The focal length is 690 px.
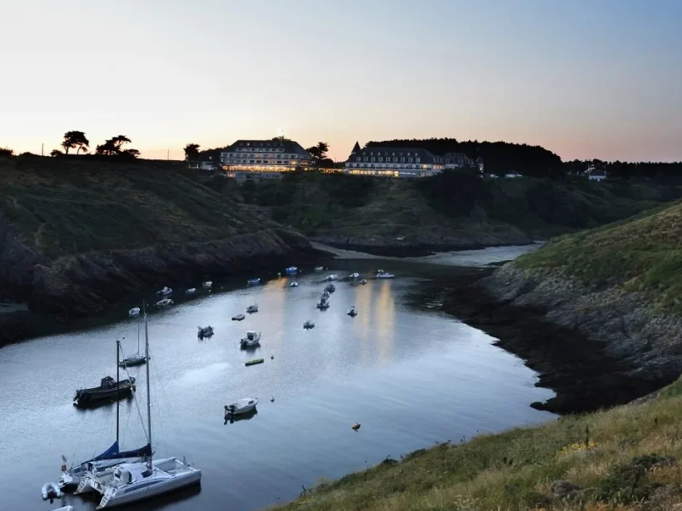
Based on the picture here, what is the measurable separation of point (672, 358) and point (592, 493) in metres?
58.9

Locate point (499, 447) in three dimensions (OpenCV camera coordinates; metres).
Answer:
(7.52, 9.19, 33.26)

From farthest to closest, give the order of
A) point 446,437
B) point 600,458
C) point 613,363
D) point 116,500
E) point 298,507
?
point 613,363
point 446,437
point 116,500
point 298,507
point 600,458

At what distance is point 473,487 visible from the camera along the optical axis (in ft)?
63.4

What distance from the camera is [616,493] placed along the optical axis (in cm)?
1448

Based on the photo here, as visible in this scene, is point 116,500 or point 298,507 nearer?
point 298,507

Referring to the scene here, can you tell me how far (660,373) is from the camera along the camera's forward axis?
215 ft

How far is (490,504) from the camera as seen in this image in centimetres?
1572

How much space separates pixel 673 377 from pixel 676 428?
48.0 metres

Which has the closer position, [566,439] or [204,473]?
[566,439]

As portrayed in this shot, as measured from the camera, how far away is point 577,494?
1506 centimetres

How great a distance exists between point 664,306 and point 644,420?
5771cm

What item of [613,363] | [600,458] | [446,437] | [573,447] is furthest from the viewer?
[613,363]

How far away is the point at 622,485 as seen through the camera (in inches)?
593

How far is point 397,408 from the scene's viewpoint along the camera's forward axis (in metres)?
62.4

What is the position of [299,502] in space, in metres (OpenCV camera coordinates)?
(-2.10, 12.53, 34.85)

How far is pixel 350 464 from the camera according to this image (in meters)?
49.4

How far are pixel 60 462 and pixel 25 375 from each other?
24.1 m

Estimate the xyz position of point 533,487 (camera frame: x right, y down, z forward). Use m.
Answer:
(4.75, 5.74, 17.23)

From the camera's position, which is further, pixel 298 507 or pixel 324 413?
pixel 324 413

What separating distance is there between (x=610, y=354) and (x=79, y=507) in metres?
55.7

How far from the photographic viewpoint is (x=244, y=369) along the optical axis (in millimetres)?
75694

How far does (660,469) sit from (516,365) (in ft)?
205
